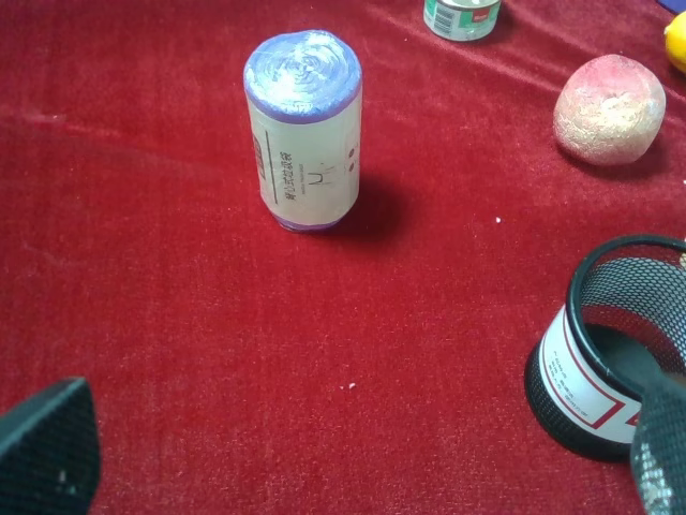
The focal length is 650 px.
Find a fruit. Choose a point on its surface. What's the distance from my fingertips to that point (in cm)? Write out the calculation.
Where the fingertips would meet: at (366, 419), depth ≈ 12.4 cm
Fruit: at (609, 107), depth ≈ 42.9 cm
Forward = object depth − fingertip depth = 42.9 − 12.4 = 30.5 cm
Right of the fingertips ≈ 16.7 cm
Down from the fingertips ≈ -13.0 cm
Straight-line distance = √(forward² + right² + down²) = √(30.5² + 16.7² + (-13.0)²) = 37.1 cm
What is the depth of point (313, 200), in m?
0.41
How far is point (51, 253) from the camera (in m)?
0.42
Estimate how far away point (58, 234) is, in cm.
43.1
